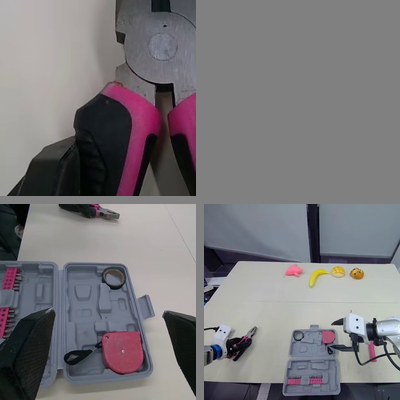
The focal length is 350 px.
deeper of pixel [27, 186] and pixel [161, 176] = pixel [161, 176]
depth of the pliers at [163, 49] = 96 mm
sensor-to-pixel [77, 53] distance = 118 mm
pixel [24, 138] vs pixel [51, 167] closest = pixel [51, 167]
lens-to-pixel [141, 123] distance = 90 mm
